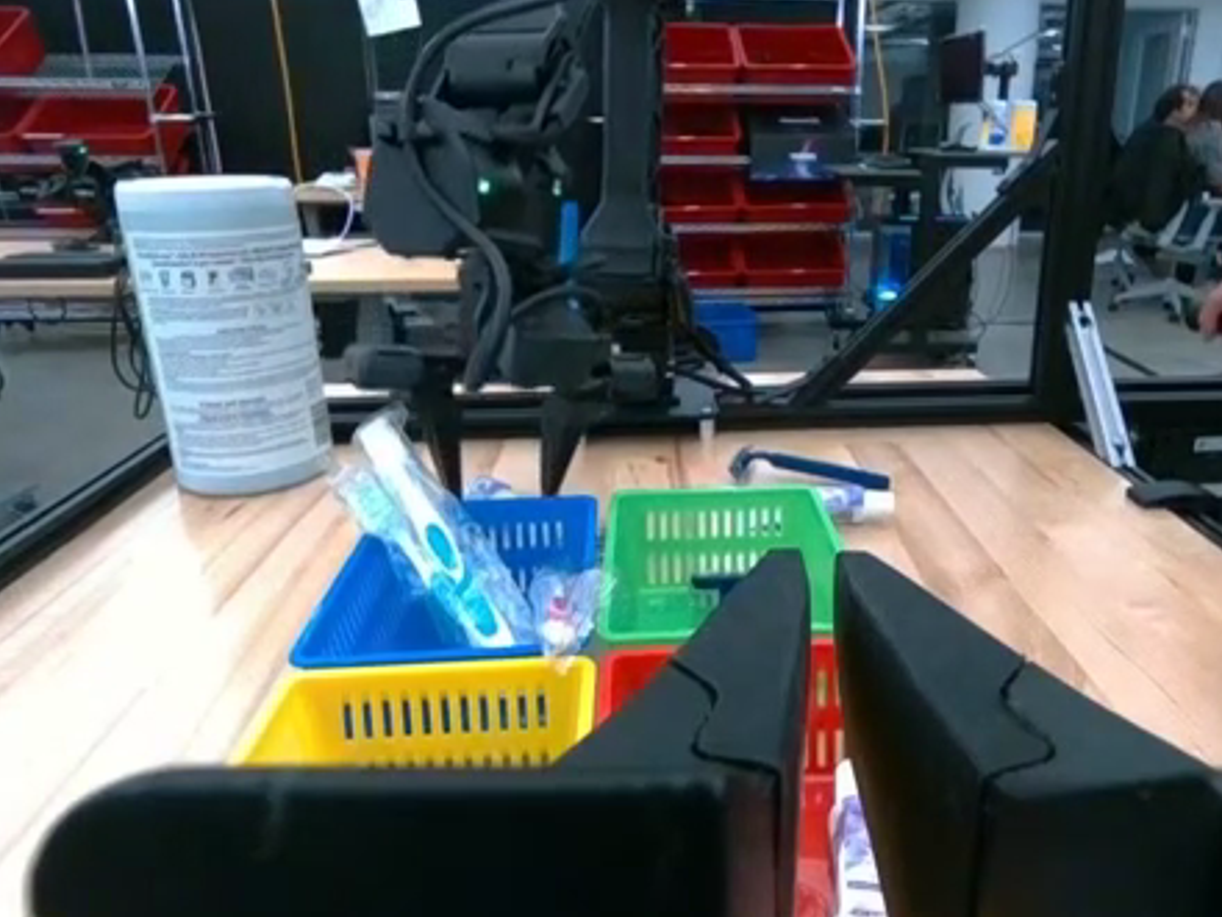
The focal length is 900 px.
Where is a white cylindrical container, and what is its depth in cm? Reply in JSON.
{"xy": [212, 226], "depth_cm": 57.4}
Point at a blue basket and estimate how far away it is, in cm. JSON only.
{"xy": [373, 626], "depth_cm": 38.9}
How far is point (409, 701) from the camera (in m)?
0.330
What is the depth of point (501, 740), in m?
0.336
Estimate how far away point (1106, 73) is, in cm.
70.9
